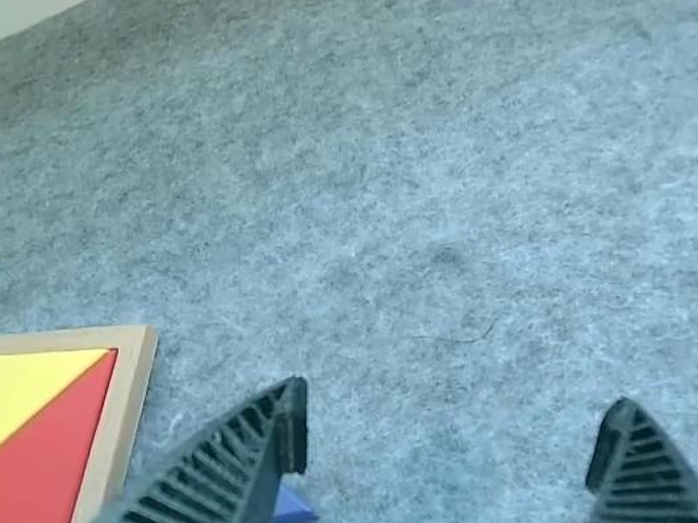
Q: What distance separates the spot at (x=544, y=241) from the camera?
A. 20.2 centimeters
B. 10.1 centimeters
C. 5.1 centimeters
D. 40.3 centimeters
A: A
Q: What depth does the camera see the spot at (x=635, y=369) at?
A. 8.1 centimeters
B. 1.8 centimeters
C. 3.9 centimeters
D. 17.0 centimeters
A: D
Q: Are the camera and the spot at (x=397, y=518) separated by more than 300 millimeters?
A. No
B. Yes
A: A
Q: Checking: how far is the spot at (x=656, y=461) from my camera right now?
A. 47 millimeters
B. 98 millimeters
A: B
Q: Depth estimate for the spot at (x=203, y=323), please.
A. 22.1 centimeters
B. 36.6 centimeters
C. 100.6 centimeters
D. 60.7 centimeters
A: A
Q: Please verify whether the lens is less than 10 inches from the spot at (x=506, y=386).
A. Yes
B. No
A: A
